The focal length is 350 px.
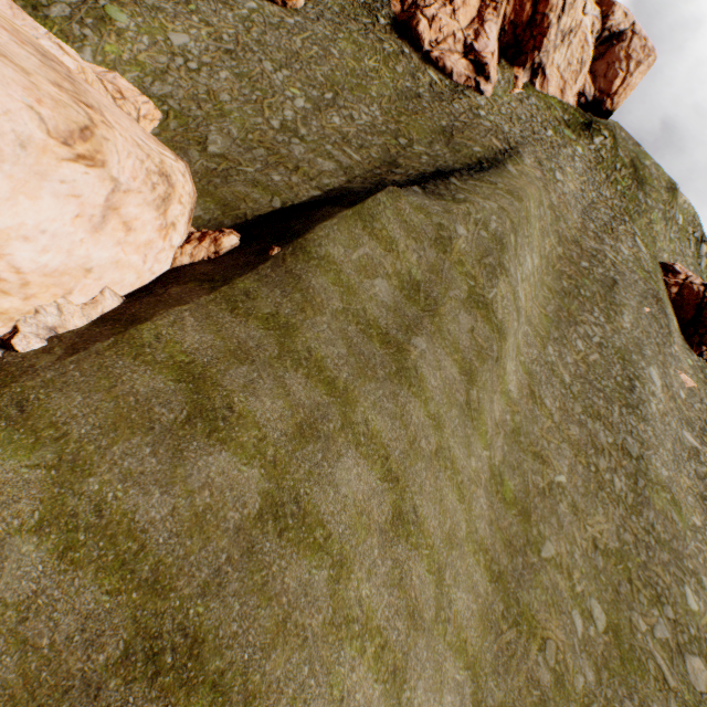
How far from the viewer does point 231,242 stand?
47.4ft

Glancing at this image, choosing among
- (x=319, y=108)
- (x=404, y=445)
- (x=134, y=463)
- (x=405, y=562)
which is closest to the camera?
(x=134, y=463)

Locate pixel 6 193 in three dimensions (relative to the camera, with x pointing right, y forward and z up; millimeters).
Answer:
(-8077, 8219, 3711)

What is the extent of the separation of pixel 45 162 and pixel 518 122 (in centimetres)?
4335

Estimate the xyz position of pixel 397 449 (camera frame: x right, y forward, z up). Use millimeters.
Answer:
(1467, 11883, -3212)

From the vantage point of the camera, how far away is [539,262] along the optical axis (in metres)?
26.2

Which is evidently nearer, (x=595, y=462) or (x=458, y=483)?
(x=458, y=483)

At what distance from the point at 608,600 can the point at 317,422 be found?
55.2 feet

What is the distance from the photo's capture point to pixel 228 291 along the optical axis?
39.9 ft

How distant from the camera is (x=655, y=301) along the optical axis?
33375mm

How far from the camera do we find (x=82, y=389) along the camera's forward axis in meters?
8.63

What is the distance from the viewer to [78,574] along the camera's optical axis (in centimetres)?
714

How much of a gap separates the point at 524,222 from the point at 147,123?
24110 millimetres

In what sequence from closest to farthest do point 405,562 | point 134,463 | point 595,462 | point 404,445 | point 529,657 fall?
point 134,463 < point 405,562 < point 404,445 < point 529,657 < point 595,462

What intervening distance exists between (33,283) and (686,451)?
122ft

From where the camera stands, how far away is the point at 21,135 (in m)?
8.28

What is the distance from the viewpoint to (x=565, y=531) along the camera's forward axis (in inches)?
666

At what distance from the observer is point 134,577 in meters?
7.38

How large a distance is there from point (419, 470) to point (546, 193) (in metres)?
31.7

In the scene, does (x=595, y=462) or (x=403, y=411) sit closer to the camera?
(x=403, y=411)

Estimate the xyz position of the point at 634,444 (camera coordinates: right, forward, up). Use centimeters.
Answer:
(1755, 2206, -569)

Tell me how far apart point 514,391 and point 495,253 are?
745cm

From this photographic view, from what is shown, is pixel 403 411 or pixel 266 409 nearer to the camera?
pixel 266 409
